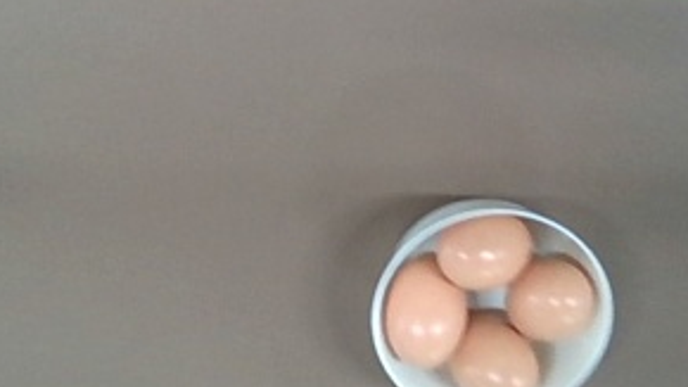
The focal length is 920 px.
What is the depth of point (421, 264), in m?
0.484
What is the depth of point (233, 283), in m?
0.504
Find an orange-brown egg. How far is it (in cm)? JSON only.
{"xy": [425, 305], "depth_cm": 46.8}
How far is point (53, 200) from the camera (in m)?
0.487
